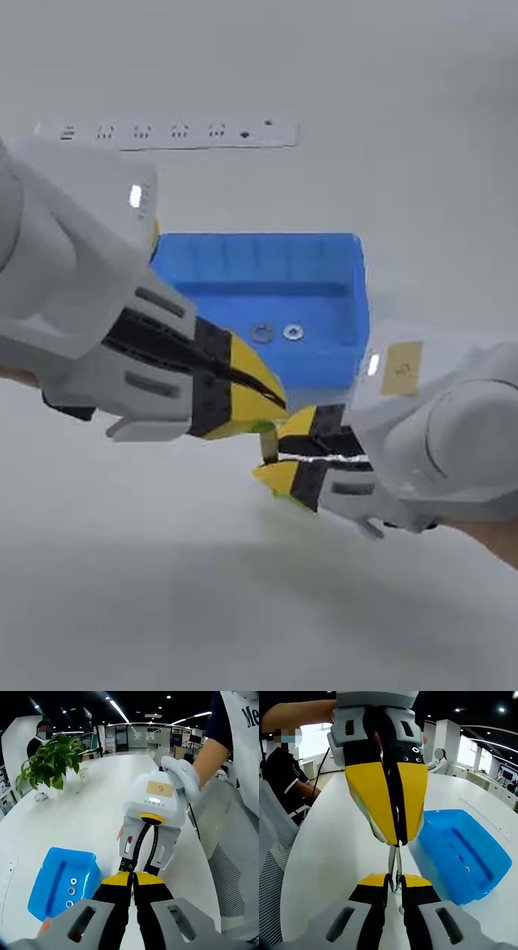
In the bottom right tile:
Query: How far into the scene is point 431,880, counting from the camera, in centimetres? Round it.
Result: about 14cm
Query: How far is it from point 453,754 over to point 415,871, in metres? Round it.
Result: about 4.67m
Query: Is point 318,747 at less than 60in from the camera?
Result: no
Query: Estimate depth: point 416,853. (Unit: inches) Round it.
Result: about 7in
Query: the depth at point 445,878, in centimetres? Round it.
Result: about 13cm
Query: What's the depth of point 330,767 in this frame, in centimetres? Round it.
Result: about 369cm
